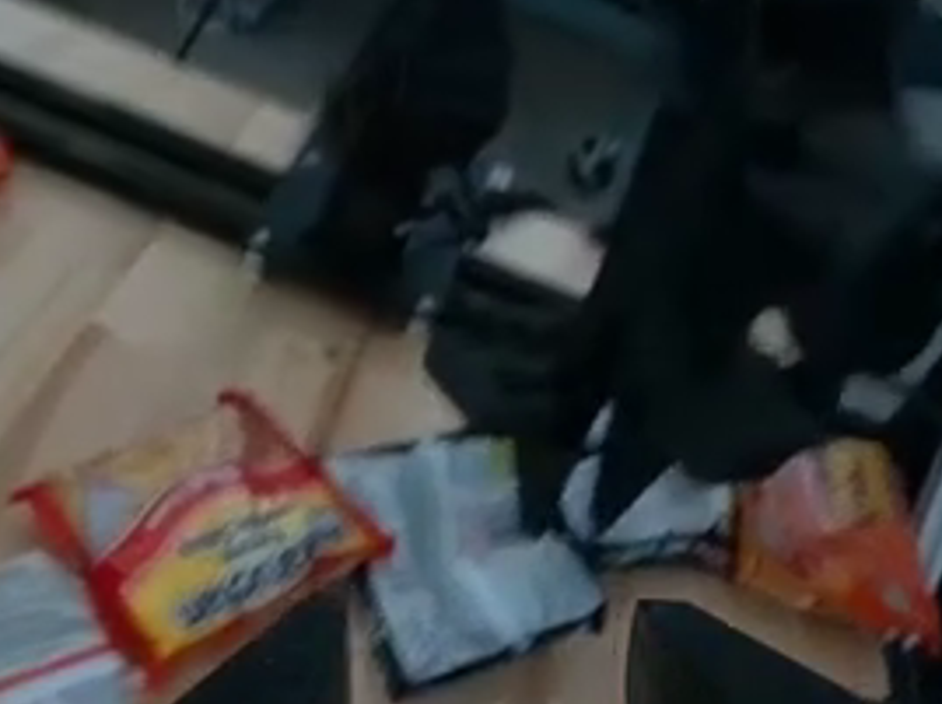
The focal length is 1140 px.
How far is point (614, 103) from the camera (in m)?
3.239
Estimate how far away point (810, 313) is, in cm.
38.5
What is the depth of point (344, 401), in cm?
64.1
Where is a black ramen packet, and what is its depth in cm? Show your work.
Position in the image: (481, 590)
Edges: (426, 439), (499, 659)
Span in the image = sqrt((499 - 426)^2 + (659 - 439)^2) = 232 px
True span: about 11.1 cm
Depth = focal length * true span / span in the image = 1140 * 11.1 / 232 = 54.5 cm
